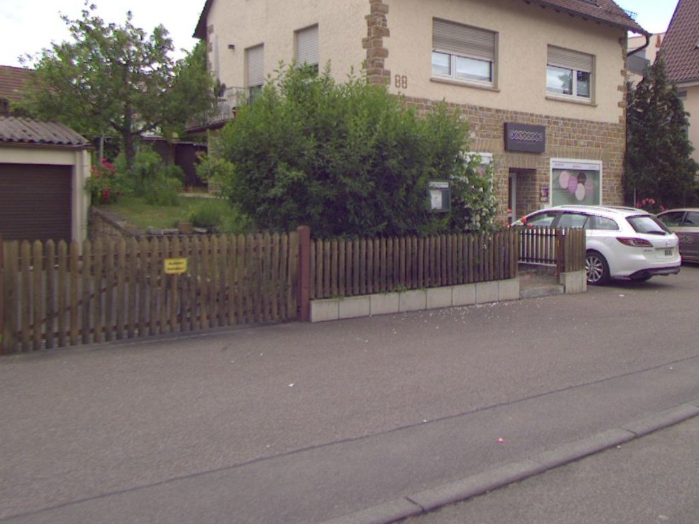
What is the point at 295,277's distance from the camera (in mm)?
8371

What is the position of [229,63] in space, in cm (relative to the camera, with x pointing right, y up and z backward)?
(-361, 575, -2072)

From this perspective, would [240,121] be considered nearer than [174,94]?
Yes

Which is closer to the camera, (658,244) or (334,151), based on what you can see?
(334,151)

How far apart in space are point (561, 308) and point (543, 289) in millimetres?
1157

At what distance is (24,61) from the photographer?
16.3m

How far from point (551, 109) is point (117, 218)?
11.9 meters

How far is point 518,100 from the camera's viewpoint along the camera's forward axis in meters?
18.1

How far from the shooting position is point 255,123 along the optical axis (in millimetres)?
9101

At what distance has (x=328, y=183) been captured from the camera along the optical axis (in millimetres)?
8871

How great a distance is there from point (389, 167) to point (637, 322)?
149 inches

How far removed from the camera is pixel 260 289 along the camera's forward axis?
946 centimetres

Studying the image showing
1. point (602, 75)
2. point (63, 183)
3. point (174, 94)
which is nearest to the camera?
point (63, 183)

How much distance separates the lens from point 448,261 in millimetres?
9932

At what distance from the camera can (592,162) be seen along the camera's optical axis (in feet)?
66.3

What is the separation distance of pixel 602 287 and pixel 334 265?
6.05 m

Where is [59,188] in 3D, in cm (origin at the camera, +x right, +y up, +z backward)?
(-576, 143, -1408)

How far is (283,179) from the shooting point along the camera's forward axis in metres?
8.42

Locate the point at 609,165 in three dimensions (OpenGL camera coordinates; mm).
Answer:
(8001, 2864, -20739)

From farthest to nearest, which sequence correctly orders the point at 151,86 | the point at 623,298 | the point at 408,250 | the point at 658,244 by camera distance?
the point at 151,86
the point at 658,244
the point at 623,298
the point at 408,250

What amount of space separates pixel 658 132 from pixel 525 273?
39.2 ft

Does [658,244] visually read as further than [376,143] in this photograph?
Yes

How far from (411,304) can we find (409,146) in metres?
2.07
